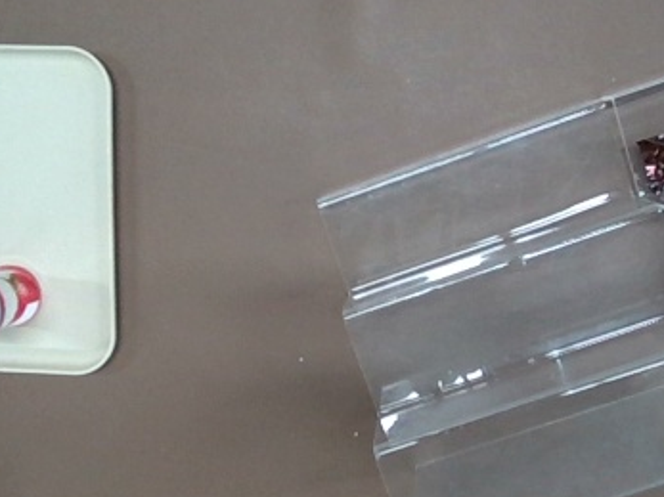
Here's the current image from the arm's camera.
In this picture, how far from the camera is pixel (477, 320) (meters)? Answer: 0.589 m.
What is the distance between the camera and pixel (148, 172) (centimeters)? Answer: 61.6 cm.
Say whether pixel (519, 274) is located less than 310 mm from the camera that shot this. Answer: Nope.
